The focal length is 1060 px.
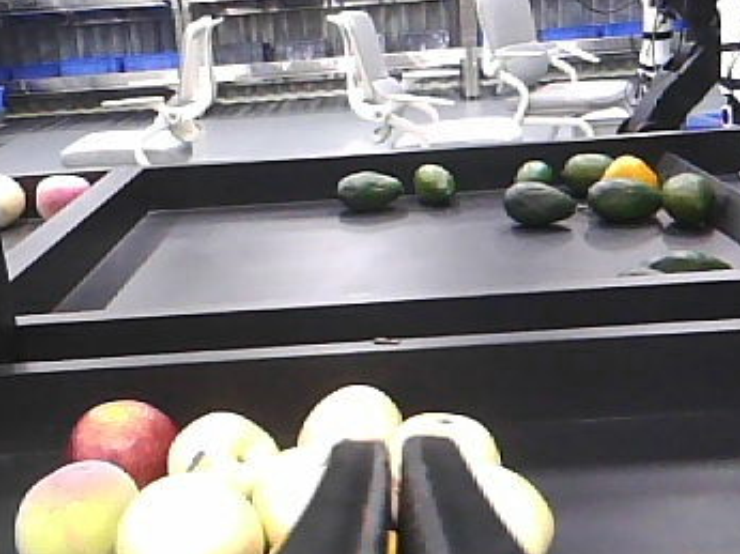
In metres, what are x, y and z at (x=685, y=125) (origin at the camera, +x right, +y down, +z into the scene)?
(0.742, -0.359, 2.481)

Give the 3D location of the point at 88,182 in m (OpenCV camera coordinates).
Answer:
(-0.435, -0.146, 1.642)

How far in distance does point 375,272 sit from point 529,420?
0.431 meters

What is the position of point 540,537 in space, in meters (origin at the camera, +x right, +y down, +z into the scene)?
(0.096, 0.147, 0.600)

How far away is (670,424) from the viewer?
2.720 feet

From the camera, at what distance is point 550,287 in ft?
3.073

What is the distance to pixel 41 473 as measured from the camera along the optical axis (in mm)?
836

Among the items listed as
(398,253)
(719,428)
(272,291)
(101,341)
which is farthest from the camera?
(398,253)

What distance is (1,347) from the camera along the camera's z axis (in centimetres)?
92.7

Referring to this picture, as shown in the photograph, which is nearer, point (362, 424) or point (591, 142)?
point (362, 424)

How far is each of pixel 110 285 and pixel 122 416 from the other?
531 mm

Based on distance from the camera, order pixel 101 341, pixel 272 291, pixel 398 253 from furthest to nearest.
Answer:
pixel 398 253 > pixel 272 291 > pixel 101 341

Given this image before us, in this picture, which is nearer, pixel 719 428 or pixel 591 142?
pixel 719 428

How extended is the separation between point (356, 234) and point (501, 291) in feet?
1.657

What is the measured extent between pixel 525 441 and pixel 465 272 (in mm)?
423

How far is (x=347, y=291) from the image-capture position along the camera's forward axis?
118.7cm

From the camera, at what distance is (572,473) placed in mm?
767

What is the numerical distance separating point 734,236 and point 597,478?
2.091 ft

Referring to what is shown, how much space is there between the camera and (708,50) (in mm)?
2390

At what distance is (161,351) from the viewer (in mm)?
950

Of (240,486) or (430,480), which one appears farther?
(240,486)

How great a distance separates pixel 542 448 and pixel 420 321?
182 mm

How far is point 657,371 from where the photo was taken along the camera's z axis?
2.745 ft
